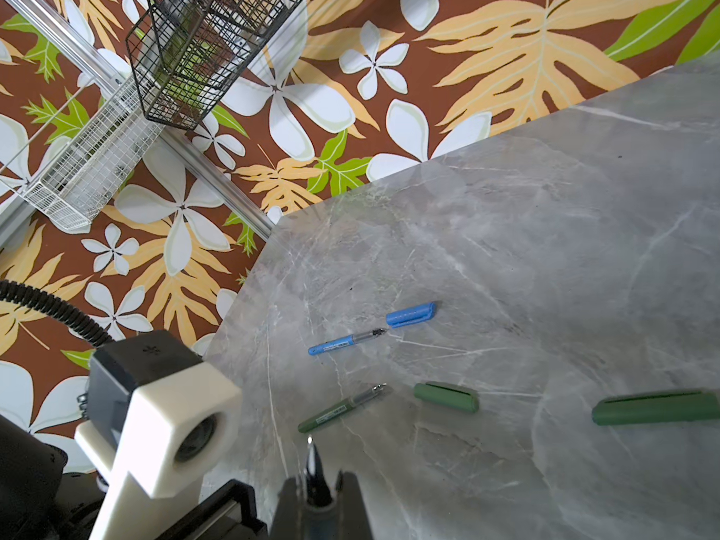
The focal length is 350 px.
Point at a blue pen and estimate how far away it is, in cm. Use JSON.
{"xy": [345, 341], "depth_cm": 44.5}
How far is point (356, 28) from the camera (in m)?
0.449
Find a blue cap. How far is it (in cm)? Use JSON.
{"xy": [409, 315], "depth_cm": 39.2}
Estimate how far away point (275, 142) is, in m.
0.681
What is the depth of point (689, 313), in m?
0.232
